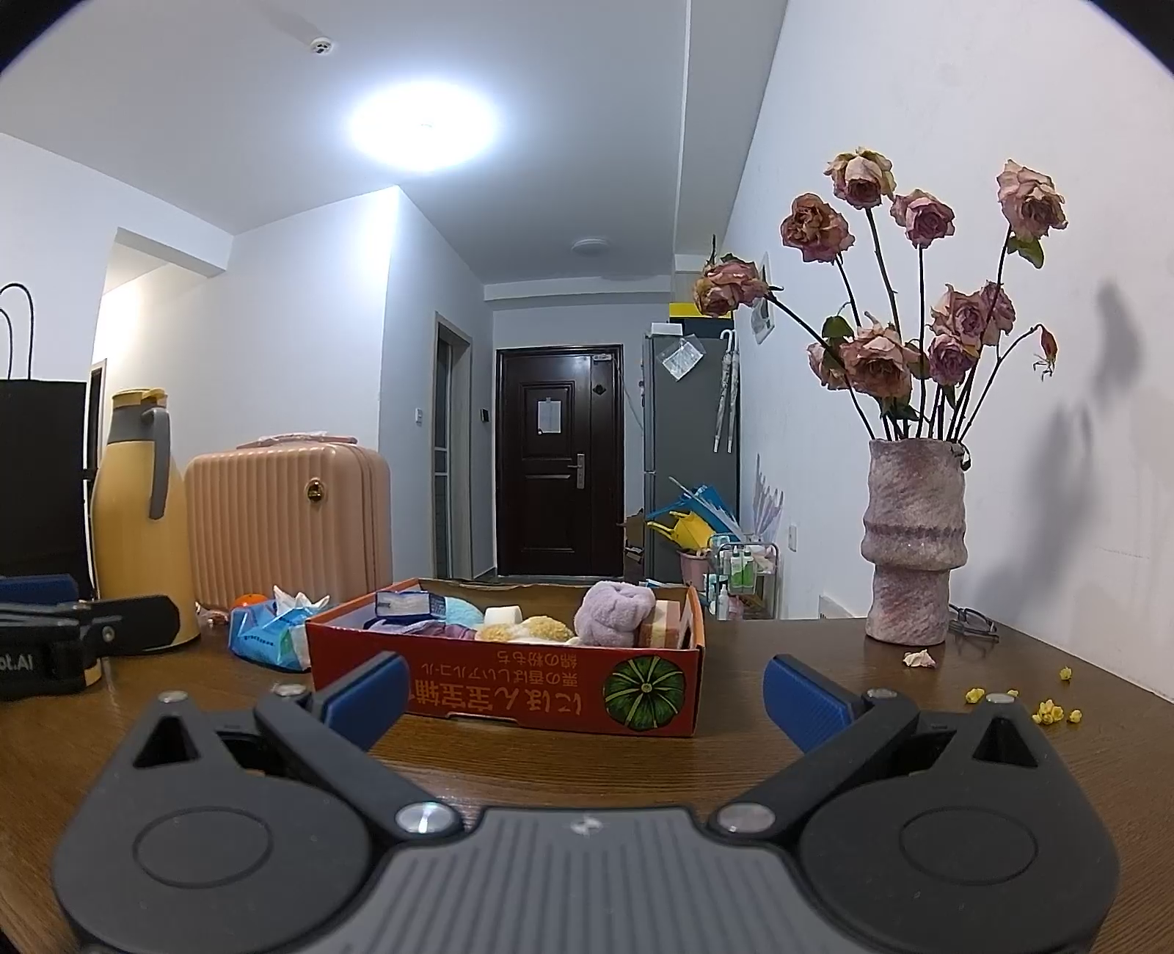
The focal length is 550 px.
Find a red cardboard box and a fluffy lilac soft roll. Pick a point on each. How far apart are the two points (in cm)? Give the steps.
Red cardboard box: at (506, 687), depth ≈ 39.4 cm
Fluffy lilac soft roll: at (613, 613), depth ≈ 42.6 cm
Gap across the image ≈ 9.6 cm
Depth gap = 42.6 − 39.4 = 3.2 cm
Distance = √(gap across the image² + depth gap²) = √(9.6² + 3.2²) = 10.1 cm
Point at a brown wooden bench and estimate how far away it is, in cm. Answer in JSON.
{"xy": [734, 765], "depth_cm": 33.6}
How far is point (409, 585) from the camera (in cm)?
60.3
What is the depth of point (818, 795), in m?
0.059
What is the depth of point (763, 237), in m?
2.093
